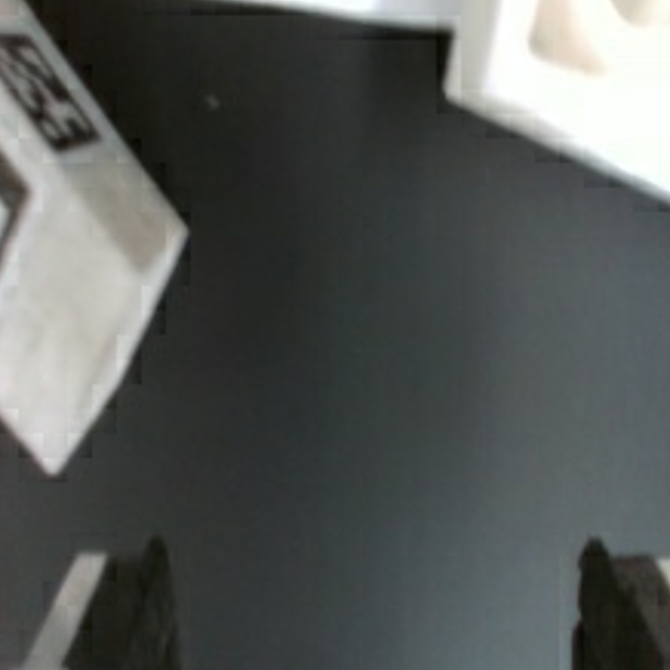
1. Estimate the camera's range to pixel (477, 480). Use cm. A rough figure will do. Don't use digits.
thirteen centimetres
2. What depth would a depth sensor at the camera report for pixel (308, 139)? Use cm. A rough figure will do. Don't use digits.
twelve centimetres
3. So how far away from us is pixel (293, 419) in this picture? Use cm. A rough figure will do. Don't use digits.
thirteen centimetres
4. what depth is pixel (560, 450) at
Use cm. A rough figure will do. Don't use digits.
thirteen centimetres
